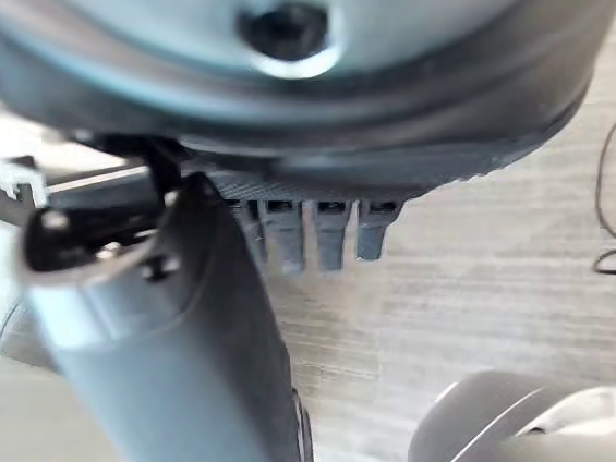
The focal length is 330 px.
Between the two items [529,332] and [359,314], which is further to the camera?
[359,314]

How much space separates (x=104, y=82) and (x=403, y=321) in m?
0.67

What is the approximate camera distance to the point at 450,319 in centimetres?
60.6

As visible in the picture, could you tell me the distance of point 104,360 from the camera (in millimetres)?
48

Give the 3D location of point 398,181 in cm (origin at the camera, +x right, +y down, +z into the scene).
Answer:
(1.8, -1.0, 6.6)

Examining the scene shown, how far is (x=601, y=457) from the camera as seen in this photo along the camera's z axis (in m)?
0.13

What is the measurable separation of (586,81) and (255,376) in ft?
0.26

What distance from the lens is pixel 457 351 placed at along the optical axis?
587 mm

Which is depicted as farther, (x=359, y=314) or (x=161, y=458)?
(x=359, y=314)

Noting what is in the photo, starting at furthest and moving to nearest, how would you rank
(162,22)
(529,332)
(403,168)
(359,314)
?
1. (359,314)
2. (529,332)
3. (403,168)
4. (162,22)

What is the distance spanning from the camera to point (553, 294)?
55.0 centimetres

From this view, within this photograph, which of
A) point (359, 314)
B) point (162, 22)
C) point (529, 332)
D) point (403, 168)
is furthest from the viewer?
point (359, 314)

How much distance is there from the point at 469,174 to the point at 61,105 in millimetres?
69

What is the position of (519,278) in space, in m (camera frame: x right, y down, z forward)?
(0.380, 0.085, 0.578)

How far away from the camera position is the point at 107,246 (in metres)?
0.05

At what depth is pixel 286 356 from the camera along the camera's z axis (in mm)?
74

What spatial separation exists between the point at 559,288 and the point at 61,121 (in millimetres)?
694

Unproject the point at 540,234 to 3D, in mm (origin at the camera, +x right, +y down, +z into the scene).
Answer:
(421, 7, 583)

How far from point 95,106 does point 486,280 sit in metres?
0.67

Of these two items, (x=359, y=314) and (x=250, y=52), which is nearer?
(x=250, y=52)

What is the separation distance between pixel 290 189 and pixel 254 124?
2.1cm

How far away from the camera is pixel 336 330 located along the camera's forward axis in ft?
2.26

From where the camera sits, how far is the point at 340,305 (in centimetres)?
69.7
